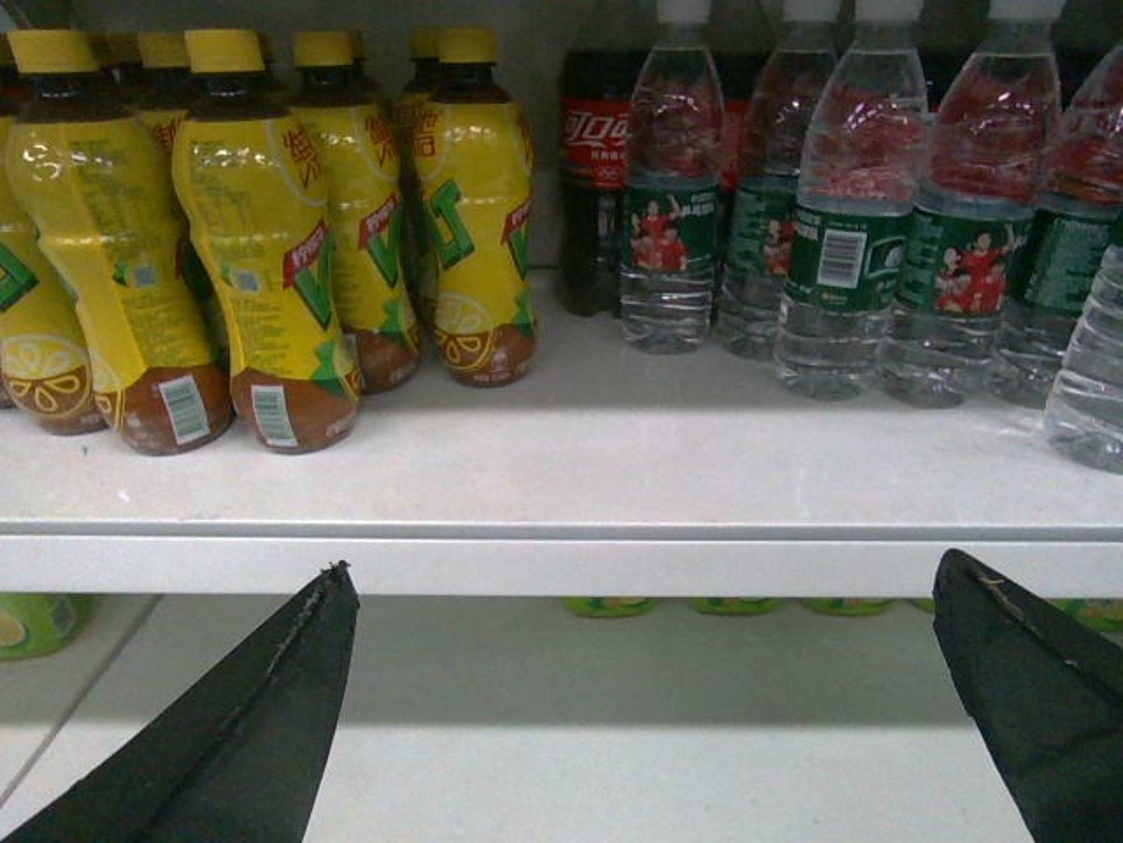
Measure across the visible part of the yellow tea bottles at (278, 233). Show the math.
Actual span ~ 5.9 cm
Edges: (200, 254), (326, 221)
Span in pixels = sqrt((326 - 200)**2 + (254 - 221)**2) = 130 px
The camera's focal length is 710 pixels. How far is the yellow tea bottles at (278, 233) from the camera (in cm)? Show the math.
Distance = focal length * actual span / span in pixels = 710 * 5.9 / 130 = 32.2 cm
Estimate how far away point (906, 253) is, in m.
0.40
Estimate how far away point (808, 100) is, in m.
0.40
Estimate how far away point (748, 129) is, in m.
0.44
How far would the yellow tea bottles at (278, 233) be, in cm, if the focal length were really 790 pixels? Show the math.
Distance = focal length * actual span / span in pixels = 790 * 5.9 / 130 = 35.9 cm
